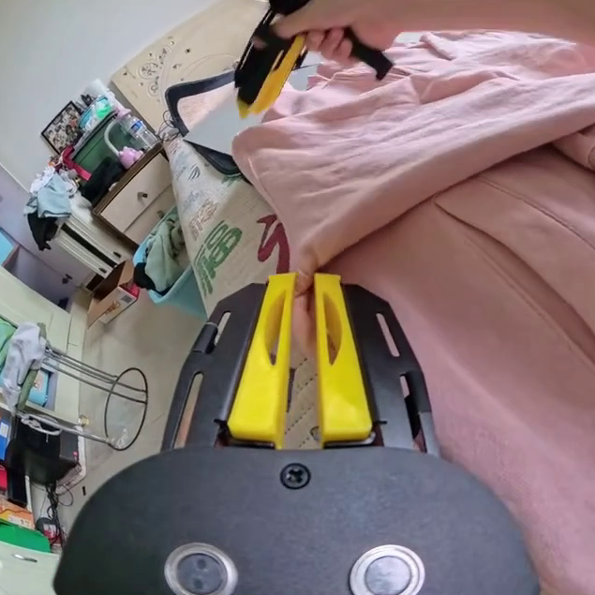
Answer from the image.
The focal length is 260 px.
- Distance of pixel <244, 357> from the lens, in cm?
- I'd estimate 8.4 cm.
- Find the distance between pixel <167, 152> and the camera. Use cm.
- About 141.1 cm from the camera.
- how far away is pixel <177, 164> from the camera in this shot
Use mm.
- Its depth is about 1028 mm.
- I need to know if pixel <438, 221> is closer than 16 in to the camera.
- Yes.
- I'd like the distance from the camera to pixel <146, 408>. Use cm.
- Depth: 119.5 cm.
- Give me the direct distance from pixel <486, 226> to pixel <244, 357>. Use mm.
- Straight line: 189 mm.
